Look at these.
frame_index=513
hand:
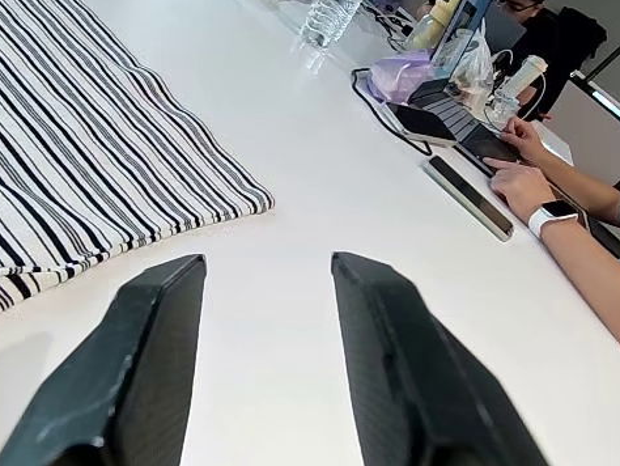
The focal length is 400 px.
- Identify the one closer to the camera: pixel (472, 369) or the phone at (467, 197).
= pixel (472, 369)
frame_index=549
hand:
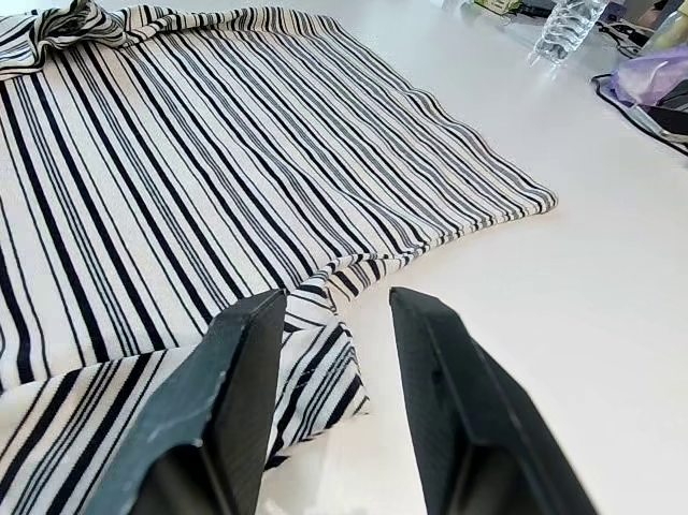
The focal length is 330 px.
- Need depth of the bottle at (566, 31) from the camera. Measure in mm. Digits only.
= 524
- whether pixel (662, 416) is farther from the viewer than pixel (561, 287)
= No
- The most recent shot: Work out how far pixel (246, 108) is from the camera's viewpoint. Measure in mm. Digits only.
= 255
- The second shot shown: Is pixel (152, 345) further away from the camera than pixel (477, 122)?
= No
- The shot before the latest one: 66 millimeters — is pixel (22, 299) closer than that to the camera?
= No
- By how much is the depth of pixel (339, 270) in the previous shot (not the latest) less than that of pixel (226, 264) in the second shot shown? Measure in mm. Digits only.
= 68
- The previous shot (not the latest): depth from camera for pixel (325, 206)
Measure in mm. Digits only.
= 354
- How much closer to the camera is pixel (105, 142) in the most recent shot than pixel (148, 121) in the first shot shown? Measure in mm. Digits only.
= 99
